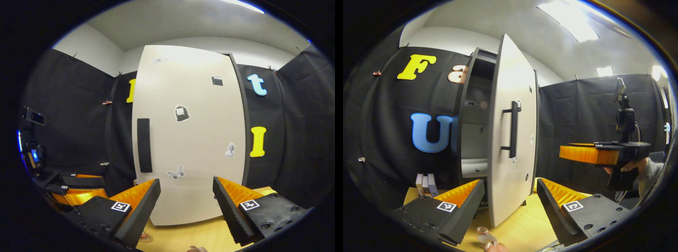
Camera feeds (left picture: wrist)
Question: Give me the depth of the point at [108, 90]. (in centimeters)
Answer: Its depth is about 114.8 cm.

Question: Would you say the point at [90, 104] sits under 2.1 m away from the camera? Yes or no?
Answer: yes

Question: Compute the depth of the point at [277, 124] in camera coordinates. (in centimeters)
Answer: Roughly 65.4 cm from the viewpoint.

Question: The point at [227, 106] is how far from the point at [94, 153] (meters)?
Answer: ~1.169 m

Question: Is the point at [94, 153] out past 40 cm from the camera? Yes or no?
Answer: yes

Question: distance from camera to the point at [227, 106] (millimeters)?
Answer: About 334 mm.

